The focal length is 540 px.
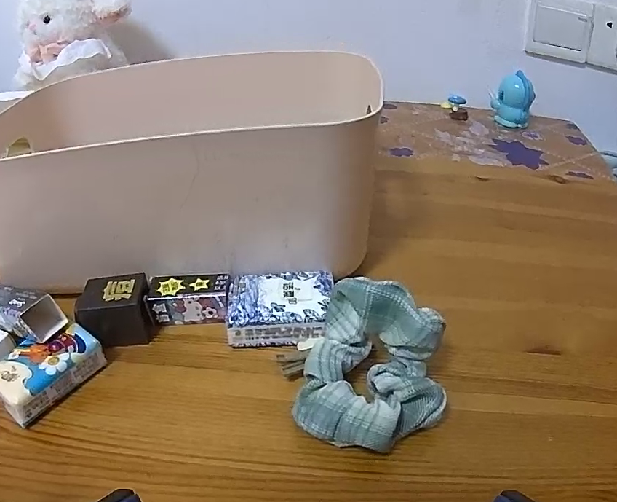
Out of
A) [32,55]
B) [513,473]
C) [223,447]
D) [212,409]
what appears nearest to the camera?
[513,473]

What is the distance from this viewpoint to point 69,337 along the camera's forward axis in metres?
0.301

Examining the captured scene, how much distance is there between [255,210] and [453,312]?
14.1 centimetres

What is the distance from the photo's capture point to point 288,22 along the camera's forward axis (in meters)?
0.673

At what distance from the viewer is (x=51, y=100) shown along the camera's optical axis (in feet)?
1.503

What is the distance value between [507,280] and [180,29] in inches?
21.66

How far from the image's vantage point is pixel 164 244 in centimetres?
33.2

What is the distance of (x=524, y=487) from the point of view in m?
0.230

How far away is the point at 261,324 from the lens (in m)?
0.310

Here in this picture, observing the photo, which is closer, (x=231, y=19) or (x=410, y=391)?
(x=410, y=391)

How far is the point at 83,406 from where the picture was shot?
11.19 inches

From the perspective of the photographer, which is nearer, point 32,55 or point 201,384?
point 201,384

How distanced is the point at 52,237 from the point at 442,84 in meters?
0.541

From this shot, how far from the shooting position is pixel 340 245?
1.132 ft

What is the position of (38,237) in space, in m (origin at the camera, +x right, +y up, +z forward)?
(-0.177, 0.016, 0.331)

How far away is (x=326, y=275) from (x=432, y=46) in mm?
459

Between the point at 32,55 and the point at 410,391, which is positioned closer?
the point at 410,391

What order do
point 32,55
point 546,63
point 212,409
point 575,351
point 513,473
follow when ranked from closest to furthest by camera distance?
1. point 513,473
2. point 212,409
3. point 575,351
4. point 32,55
5. point 546,63

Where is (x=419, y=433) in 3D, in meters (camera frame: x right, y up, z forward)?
(0.056, -0.091, 0.261)

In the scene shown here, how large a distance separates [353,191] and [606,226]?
0.265 m

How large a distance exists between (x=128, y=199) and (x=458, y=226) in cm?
25.7

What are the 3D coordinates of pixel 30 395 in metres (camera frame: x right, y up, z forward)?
(-0.155, -0.073, 0.267)

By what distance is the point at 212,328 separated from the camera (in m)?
0.336
